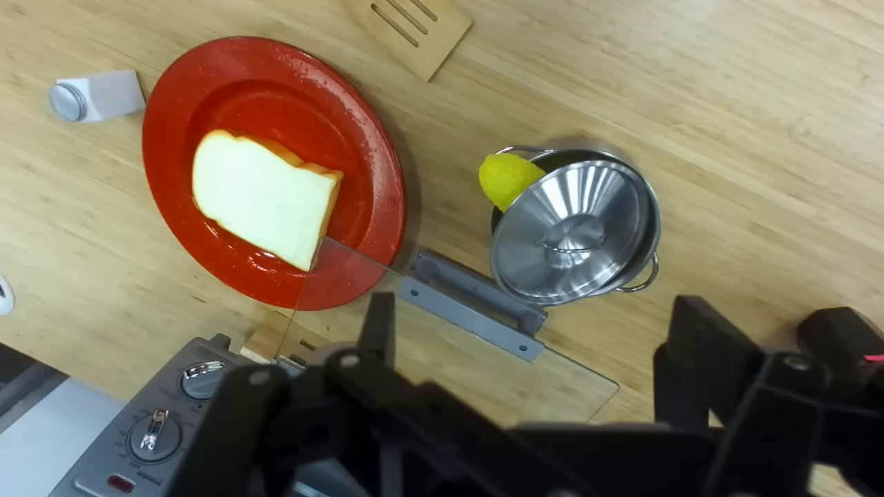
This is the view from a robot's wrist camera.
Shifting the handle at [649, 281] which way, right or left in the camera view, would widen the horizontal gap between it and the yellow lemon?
right
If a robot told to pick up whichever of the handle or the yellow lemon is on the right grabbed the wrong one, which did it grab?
the yellow lemon
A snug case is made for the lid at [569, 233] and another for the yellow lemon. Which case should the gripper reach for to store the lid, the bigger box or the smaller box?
the bigger box
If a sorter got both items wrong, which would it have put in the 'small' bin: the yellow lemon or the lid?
the lid
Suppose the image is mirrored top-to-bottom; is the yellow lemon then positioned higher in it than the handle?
no
